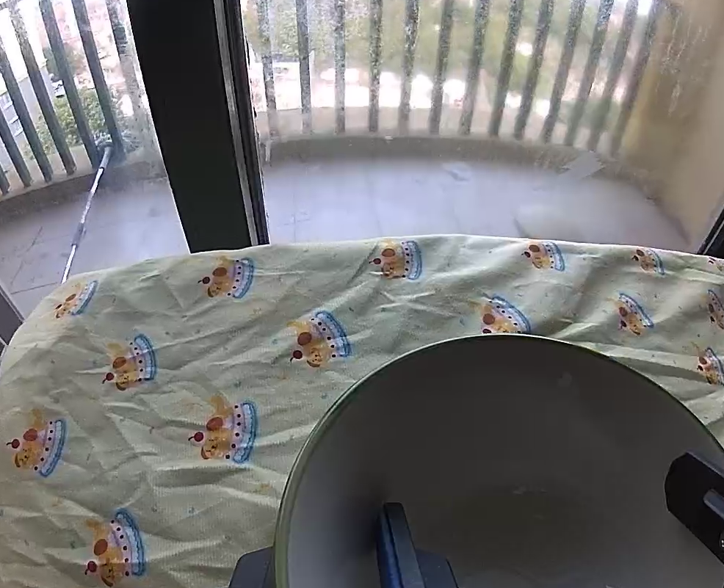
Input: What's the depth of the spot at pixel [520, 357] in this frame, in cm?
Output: 13 centimetres
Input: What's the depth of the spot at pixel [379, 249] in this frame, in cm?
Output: 33 centimetres
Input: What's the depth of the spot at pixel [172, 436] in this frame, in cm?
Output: 22 centimetres
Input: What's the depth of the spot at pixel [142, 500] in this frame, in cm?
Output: 19 centimetres
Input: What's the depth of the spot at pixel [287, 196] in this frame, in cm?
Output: 53 centimetres
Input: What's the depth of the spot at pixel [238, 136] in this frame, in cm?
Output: 42 centimetres
